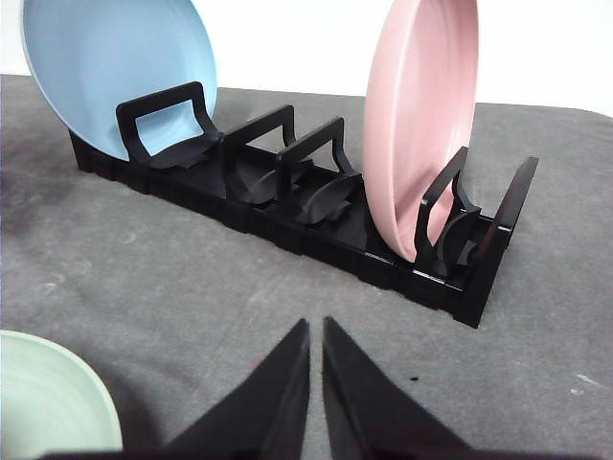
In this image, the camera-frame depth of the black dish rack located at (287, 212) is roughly 33.9 cm.
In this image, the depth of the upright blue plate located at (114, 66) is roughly 41.4 cm.
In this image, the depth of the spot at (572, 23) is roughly 60.6 cm.
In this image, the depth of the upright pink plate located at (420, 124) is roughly 34.3 cm.
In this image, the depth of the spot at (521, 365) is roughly 26.2 cm.
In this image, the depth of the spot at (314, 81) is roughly 67.8 cm.
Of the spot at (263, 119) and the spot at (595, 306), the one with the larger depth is the spot at (263, 119).
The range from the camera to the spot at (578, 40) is 61.7 cm.
